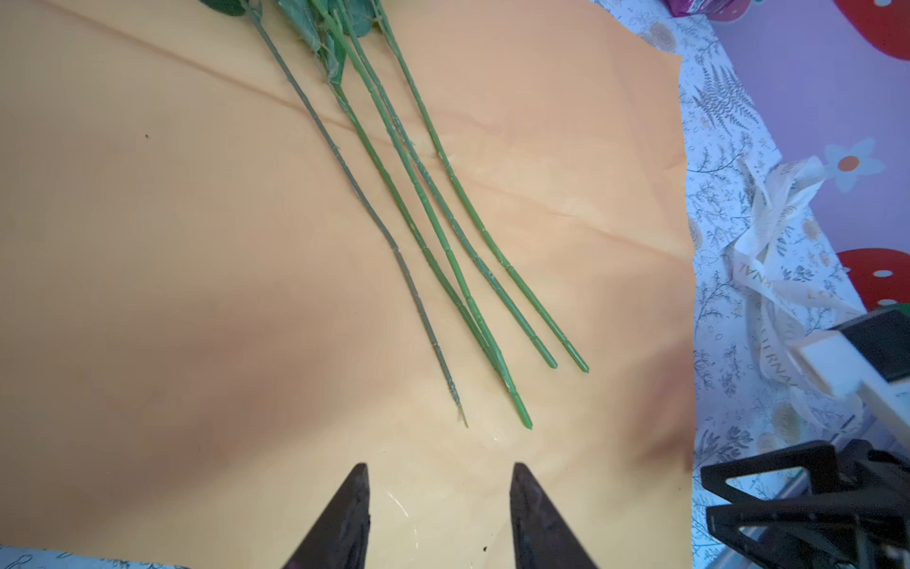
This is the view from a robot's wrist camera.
<question>Homework: given the wrist camera view, must the robot's hand move up or down to point directly at the stems at column 441, row 236? Answer in JSON.</question>
<answer>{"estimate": "up"}</answer>
<question>Given the gripper's current pointing direction, how far ahead of the fingertips is the stems at column 441, row 236? Measure in inches. Answer in JSON.</question>
<answer>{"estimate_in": 6.3}</answer>
